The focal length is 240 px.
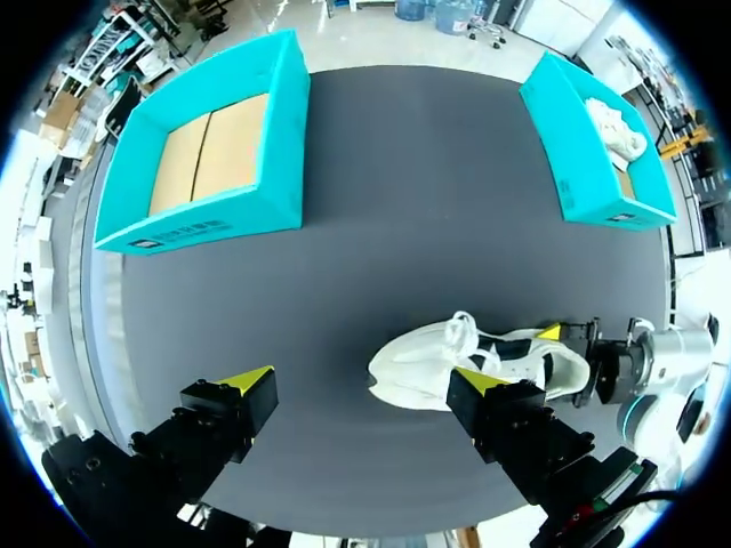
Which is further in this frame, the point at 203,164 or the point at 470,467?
the point at 203,164

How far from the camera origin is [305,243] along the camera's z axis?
0.32 m

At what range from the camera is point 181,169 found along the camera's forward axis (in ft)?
1.09

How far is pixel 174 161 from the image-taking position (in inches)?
13.17

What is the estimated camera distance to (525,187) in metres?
0.30

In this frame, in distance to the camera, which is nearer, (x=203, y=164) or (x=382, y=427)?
(x=382, y=427)

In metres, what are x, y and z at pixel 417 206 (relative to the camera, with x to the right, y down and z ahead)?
(0.073, -0.101, 0.312)

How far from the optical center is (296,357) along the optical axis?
1.036 feet

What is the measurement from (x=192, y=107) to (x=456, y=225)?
1.800ft

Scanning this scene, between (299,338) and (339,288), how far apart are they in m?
0.09

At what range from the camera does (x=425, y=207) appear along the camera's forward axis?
31.1 cm

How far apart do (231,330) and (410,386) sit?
268 mm

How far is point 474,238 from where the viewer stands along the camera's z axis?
1.006 feet

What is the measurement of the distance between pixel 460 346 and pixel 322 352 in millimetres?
179

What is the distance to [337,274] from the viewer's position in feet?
1.03

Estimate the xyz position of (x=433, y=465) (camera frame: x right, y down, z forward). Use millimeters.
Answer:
(114, 305, 300)

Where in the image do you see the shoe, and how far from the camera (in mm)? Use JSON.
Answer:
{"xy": [457, 361], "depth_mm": 234}
